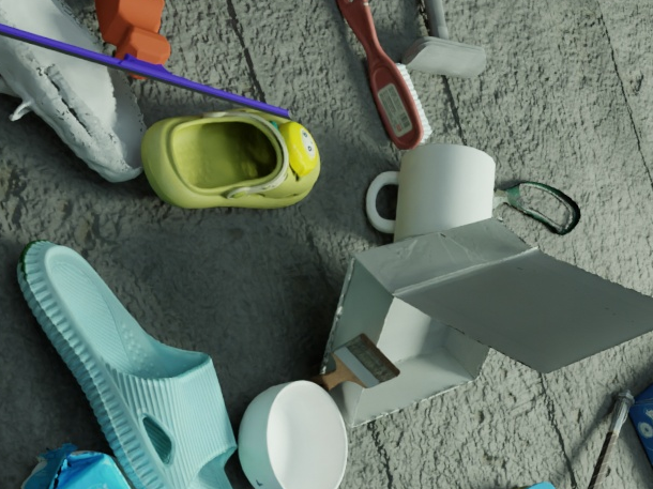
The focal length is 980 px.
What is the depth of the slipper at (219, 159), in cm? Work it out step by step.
Opposite edges: (141, 158), (321, 159)
True size across the line of sight ≈ 15.2 cm
Apparent size = √((321 - 141)² + (159 - 158)²) = 180 px
Depth = focal length · true size / apparent size = 980 · 15.2 / 180 = 82.8 cm
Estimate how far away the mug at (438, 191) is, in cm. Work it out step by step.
Opposite edges: (364, 203), (496, 173)
True size across the line of sight ≈ 13.0 cm
Apparent size = √((496 - 364)² + (203 - 173)²) = 135 px
Depth = focal length · true size / apparent size = 980 · 13.0 / 135 = 94.4 cm
